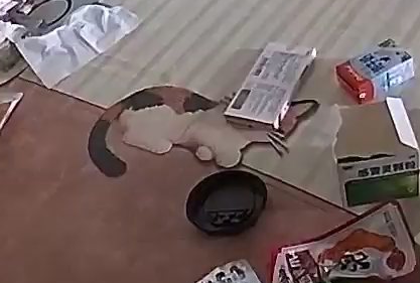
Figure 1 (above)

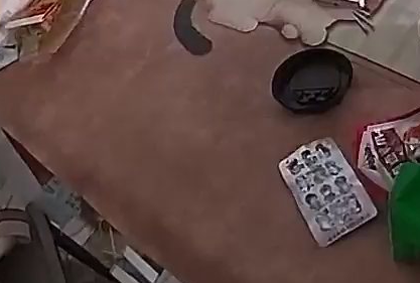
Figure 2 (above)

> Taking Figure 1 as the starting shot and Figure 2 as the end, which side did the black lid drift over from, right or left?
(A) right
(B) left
B
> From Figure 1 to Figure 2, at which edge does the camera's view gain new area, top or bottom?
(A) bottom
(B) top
A
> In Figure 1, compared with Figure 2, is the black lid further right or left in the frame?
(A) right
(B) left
B
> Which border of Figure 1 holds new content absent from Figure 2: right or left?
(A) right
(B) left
A
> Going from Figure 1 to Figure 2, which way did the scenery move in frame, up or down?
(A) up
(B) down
A
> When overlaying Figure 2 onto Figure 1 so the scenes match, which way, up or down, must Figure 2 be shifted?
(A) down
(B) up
A
